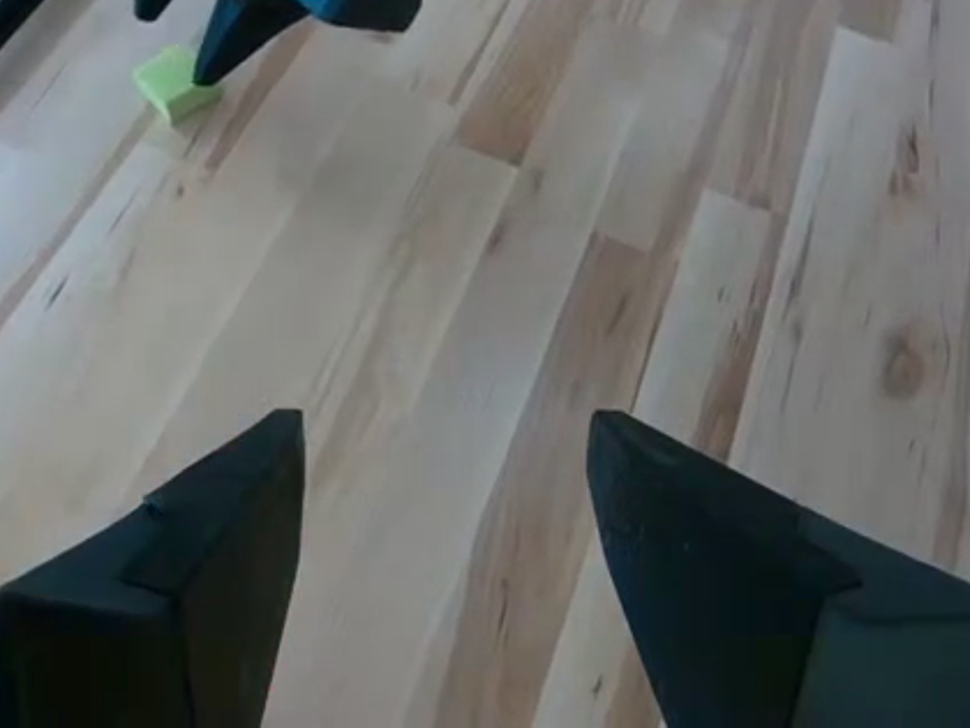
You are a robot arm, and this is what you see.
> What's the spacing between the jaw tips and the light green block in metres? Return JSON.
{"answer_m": 0.33}
